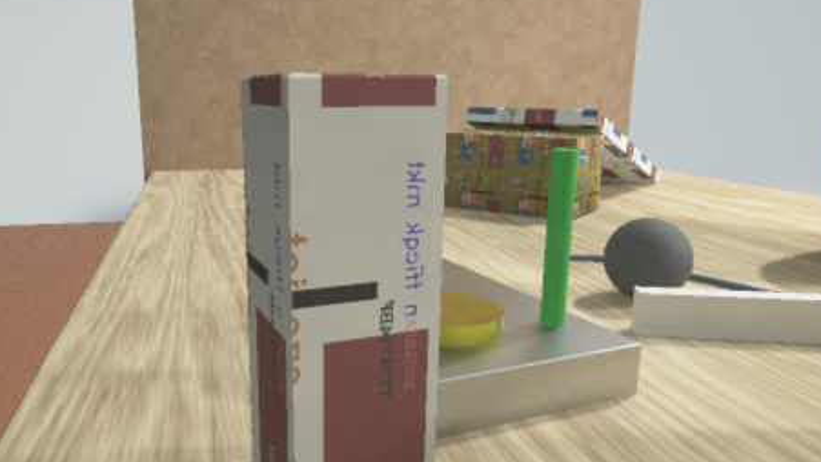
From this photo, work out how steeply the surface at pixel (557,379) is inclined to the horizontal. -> 90 deg
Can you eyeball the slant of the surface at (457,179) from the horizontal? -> 90 deg
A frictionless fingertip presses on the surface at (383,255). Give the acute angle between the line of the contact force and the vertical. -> 90 deg
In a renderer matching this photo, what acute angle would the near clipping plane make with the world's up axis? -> 12 deg
